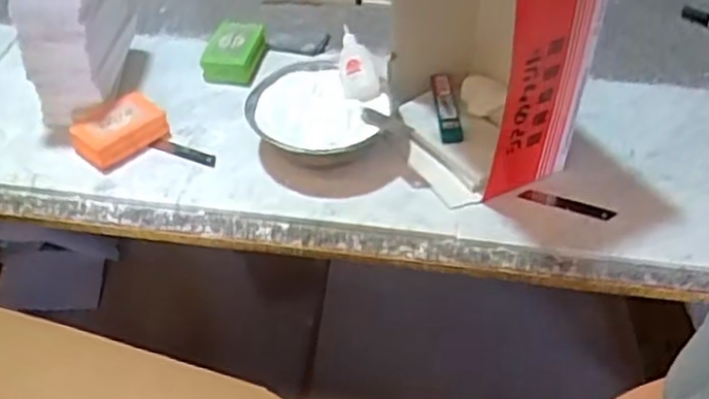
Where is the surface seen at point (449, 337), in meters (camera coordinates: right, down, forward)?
(0.169, 0.246, 1.313)

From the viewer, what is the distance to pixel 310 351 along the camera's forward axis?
1.449m

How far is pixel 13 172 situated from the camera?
0.844 m

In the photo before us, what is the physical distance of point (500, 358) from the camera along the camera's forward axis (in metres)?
1.325

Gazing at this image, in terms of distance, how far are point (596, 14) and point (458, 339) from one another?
0.739 meters

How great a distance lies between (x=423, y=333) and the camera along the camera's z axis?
1.316 m

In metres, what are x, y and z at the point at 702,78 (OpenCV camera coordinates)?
(0.461, -0.158, 1.003)

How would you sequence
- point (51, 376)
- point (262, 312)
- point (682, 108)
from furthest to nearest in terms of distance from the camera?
point (262, 312), point (682, 108), point (51, 376)

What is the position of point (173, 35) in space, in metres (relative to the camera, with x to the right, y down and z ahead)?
(-0.249, -0.224, 1.058)

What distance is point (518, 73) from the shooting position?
2.283 ft

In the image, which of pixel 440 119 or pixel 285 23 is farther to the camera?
pixel 285 23

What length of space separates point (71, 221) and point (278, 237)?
23.2 centimetres

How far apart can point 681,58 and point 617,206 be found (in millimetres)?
333

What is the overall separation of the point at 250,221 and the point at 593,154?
1.283 feet

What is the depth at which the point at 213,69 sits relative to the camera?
0.953 metres

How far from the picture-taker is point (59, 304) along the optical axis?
1.546m

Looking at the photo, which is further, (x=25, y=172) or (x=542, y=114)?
(x=25, y=172)

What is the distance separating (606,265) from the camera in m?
0.748

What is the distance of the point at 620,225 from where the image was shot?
782 mm

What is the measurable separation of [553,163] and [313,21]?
1.554ft

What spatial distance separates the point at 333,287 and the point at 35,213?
567 mm

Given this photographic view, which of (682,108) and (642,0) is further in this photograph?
(642,0)

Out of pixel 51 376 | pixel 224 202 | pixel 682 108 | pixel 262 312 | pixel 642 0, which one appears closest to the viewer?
pixel 51 376
